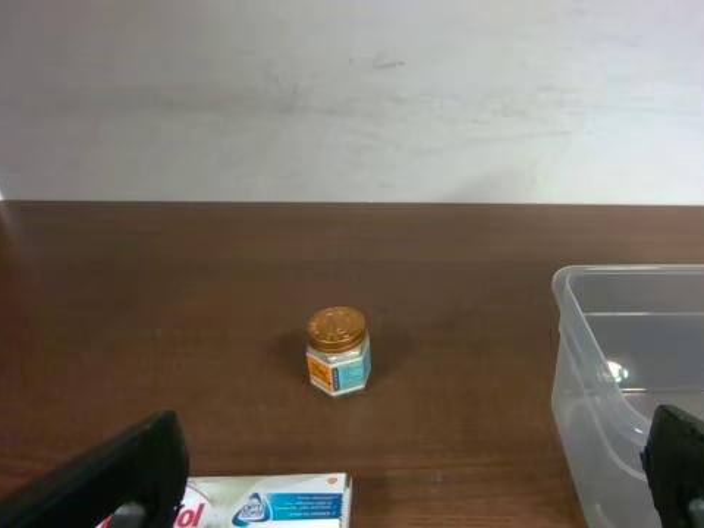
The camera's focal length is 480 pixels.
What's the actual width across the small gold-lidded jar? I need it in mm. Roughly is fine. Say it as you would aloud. forty-three millimetres
